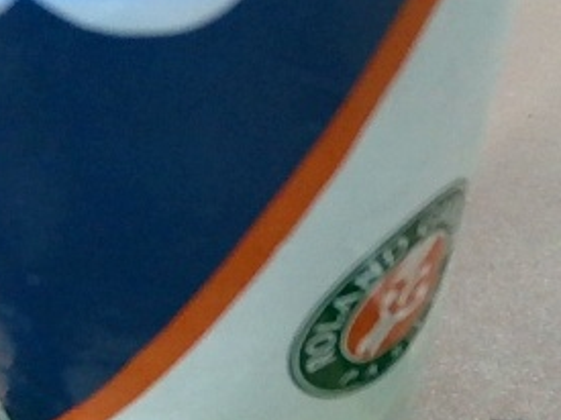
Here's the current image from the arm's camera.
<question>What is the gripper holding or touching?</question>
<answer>No gripper is visible in the photo, so I can't see it holding or touching anything.</answer>
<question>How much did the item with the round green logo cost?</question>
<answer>The photo doesn't show a price, so I can't tell.</answer>
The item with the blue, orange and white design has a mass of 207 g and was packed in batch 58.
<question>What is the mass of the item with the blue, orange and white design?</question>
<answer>Its mass is 207 g.</answer>
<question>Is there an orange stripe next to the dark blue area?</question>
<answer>Yes, there is.</answer>
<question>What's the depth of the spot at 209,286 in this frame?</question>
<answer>8.2 cm.</answer>
